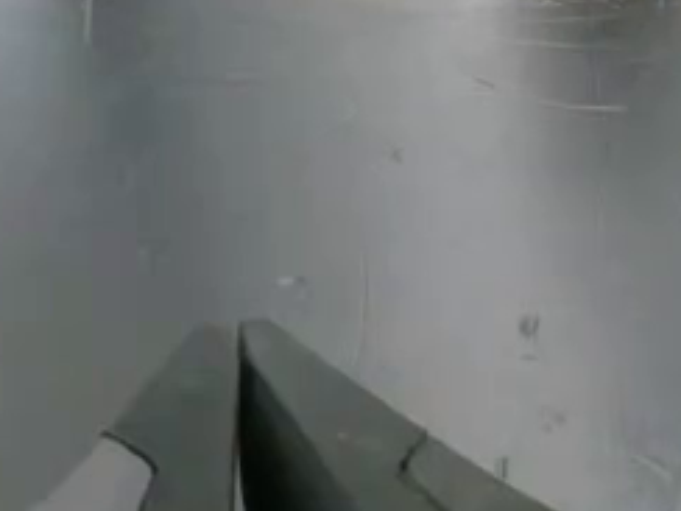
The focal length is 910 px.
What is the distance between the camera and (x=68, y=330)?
0.539 feet

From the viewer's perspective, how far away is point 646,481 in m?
0.146

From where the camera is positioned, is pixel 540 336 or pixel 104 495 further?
pixel 540 336

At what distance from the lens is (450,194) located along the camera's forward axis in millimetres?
178

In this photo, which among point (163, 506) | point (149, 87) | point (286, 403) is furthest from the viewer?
point (149, 87)

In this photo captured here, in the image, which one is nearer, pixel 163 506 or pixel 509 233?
pixel 163 506

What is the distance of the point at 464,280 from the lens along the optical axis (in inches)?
6.59

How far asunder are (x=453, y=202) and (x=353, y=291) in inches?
1.06

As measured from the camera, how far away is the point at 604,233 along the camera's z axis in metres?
0.172

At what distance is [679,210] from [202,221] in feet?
0.278

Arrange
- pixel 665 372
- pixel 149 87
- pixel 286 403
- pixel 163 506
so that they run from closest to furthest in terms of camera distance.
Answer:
pixel 163 506 → pixel 286 403 → pixel 665 372 → pixel 149 87

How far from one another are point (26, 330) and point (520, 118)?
10.5 centimetres

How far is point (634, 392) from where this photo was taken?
0.506ft

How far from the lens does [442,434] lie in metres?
0.151

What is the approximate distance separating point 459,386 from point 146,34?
11.3cm

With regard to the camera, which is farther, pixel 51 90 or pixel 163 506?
pixel 51 90

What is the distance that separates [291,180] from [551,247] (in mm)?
49

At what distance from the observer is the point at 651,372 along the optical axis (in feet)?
0.513

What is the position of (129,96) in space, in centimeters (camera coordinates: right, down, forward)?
(-4.8, -3.6, 20.0)

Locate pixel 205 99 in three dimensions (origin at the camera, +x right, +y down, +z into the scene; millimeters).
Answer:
(-30, -34, 197)

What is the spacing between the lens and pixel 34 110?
19.8 centimetres

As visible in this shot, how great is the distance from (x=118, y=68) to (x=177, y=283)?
0.064m

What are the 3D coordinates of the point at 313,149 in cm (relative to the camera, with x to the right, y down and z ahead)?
(-0.6, -2.2, 18.7)
